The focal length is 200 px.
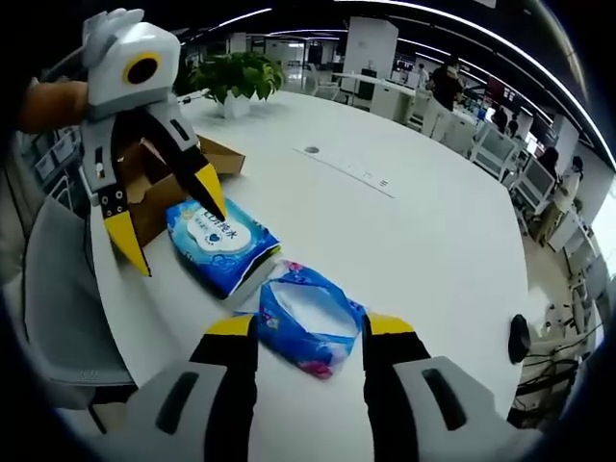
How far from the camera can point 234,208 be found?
0.303 m

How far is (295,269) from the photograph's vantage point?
241mm

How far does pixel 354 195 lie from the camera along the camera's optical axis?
0.403m

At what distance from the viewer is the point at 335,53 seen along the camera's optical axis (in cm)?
407.8

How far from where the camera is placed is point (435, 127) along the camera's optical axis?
194.5cm

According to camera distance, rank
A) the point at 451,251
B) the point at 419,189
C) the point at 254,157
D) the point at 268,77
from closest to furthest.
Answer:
the point at 451,251 < the point at 419,189 < the point at 254,157 < the point at 268,77

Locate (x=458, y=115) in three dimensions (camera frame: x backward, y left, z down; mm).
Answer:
(-1767, -1912, -1423)

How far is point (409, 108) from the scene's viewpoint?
2.494m

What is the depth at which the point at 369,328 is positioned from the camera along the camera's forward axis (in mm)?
86

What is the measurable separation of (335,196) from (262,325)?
11.02 inches

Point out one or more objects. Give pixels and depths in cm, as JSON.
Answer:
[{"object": "round grommet", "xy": [310, 150], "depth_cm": 52.0}, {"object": "potted green plant", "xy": [234, 79], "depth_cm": 55.0}, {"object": "large white table", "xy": [452, 250], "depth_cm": 32.3}]

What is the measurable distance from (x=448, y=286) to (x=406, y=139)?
61.9 cm

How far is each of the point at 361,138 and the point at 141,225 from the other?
65.0 centimetres

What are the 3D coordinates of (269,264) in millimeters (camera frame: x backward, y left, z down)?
(-286, 57, 53)

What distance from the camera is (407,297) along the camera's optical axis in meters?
0.261

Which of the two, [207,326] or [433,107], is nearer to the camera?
[207,326]

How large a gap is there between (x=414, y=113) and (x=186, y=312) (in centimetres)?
319.4

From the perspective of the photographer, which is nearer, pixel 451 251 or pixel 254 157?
pixel 451 251
